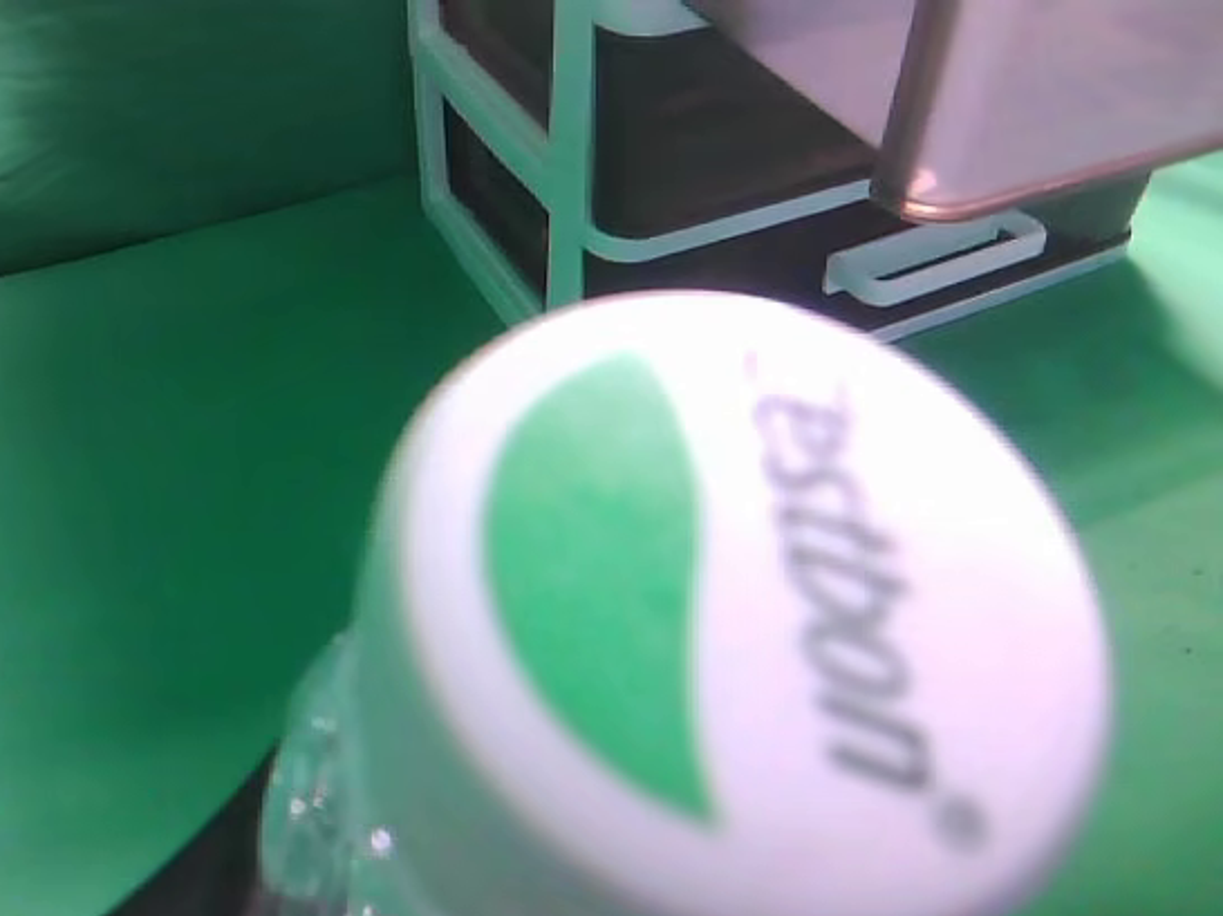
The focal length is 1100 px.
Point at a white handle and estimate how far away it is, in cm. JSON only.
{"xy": [872, 269], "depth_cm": 49.1}
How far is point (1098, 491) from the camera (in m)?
0.477
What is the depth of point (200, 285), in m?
0.603
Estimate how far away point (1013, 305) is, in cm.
57.1
